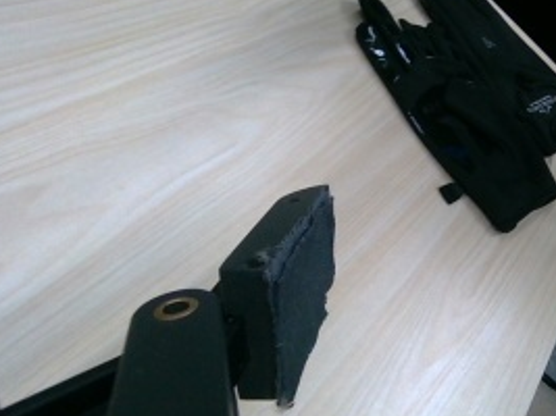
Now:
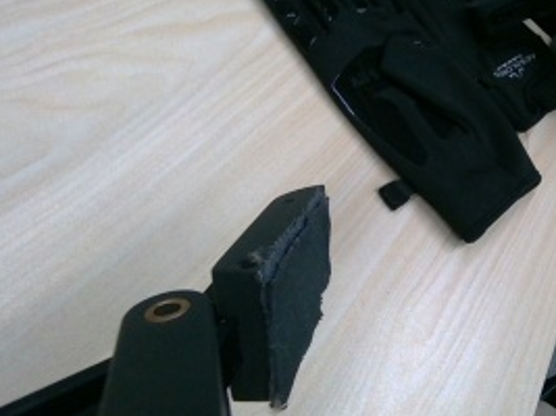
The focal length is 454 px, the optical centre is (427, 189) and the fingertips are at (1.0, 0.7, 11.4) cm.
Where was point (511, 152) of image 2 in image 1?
[537, 170]
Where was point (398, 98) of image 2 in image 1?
[455, 124]
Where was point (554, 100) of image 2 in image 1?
out of view
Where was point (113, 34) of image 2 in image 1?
[268, 69]
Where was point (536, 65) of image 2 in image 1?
out of view
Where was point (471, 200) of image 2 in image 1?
[506, 202]
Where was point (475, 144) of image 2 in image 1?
[510, 161]
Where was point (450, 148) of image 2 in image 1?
[492, 163]
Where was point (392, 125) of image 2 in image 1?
[450, 143]
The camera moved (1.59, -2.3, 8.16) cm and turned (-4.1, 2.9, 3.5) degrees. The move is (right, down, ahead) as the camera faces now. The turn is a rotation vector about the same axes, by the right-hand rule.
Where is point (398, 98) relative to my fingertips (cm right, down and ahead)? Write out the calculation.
Same point in image 1: (455, 124)
Lens distortion: small
With the camera's turn undone = (455, 124) rotated by (4.1, -2.9, -3.5) degrees = (427, 90)
Shift in x = 427 - 398 = 29 px
Pixels from centre = 427 - 427 = 0 px
Depth = (focal length * move right - pixels from centre * move ahead) / shift = (454 * 1.59 - 0 * 8.16) / 29 = (721.86 - 0) / 29 = 721.86 / 29 = 24.9 cm
Right of the camera = (x - centre x) * depth / focal length = (398 - 427) * 24.9 / 454 = -1.6 cm
Down from the camera = (y - centre y) * depth / focal length = (98 - 189) * 24.9 / 454 = -5.0 cm
From the fingertips = (right, down, depth) - fingertips = (-1.6, -5.0, 24.9) - (1.0, 0.7, 11.4) = (-2.6, -5.7, 13.5) cm
Between the fingers? no
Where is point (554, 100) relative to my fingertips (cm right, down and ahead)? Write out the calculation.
Same point in image 1: out of view, so can't triangulate
Depth: about 33.5 cm
Right of the camera = (x - centre x) * depth / focal length = (554 - 427) * 33.5 / 454 = 9.4 cm
Down from the camera = (y - centre y) * depth / focal length = (100 - 189) * 33.5 / 454 = -6.6 cm
From the fingertips = (right, down, depth) - fingertips = (9.4, -6.6, 33.5) - (1.0, 0.7, 11.4) = (8.4, -7.3, 22.1) cm
Between the fingers? no
